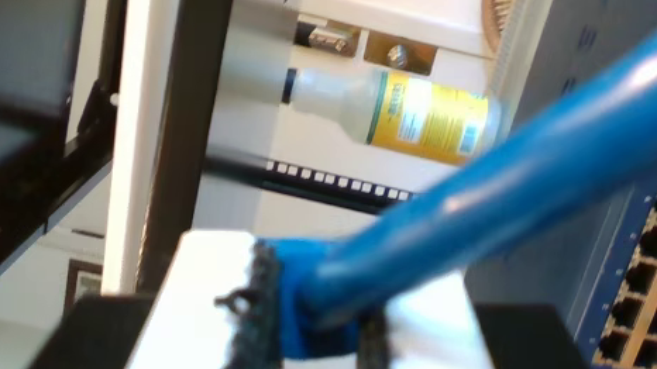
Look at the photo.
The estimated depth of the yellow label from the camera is 755 mm.
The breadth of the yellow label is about 64 mm.
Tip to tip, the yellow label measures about 96 mm.
